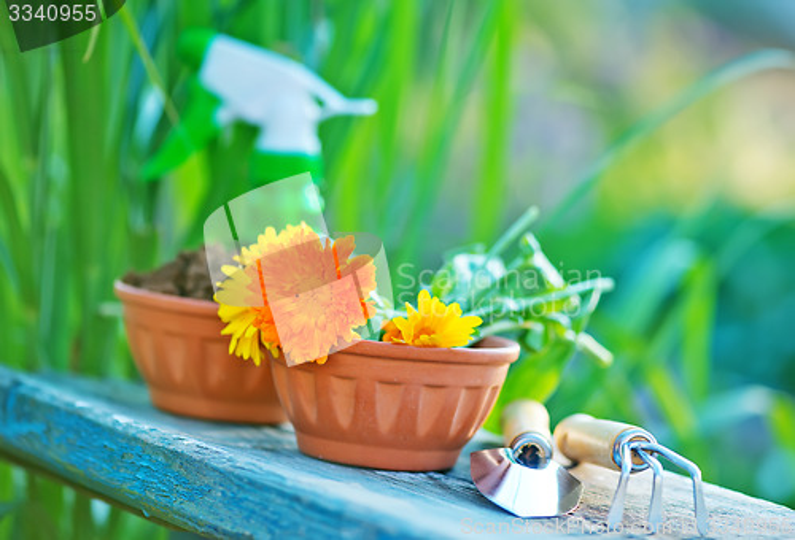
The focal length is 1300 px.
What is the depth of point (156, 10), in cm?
80.9
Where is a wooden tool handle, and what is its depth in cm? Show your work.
Position in the image: (589, 439)
Opposite edges: (555, 434), (635, 458)
Size in the image = sqrt((635 - 555)^2 + (458 - 434)^2) = 84 px
True size: about 4.0 cm
Distance = focal length * true size / size in the image = 1300 * 4.0 / 84 = 61.9 cm
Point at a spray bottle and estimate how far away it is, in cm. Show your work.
Position in the image: (255, 105)
Opposite edges: (190, 97), (372, 113)
Size in the image = sqrt((372 - 190)^2 + (113 - 97)^2) = 183 px
True size: about 10.8 cm
Distance = focal length * true size / size in the image = 1300 * 10.8 / 183 = 76.7 cm
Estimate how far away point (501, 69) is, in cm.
81.1
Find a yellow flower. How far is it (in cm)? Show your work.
Position in the image: (296, 296)
Opposite edges: (220, 316), (374, 273)
Size in the image = sqrt((374 - 220)^2 + (316 - 273)^2) = 160 px
True size: about 7.4 cm
Distance = focal length * true size / size in the image = 1300 * 7.4 / 160 = 60.1 cm
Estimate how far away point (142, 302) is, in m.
0.699
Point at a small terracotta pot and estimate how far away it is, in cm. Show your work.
Position in the image: (395, 401)
Opposite edges: (290, 413), (500, 388)
Size in the image = sqrt((500 - 290)^2 + (413 - 388)^2) = 211 px
True size: about 10.0 cm
Distance = focal length * true size / size in the image = 1300 * 10.0 / 211 = 61.6 cm
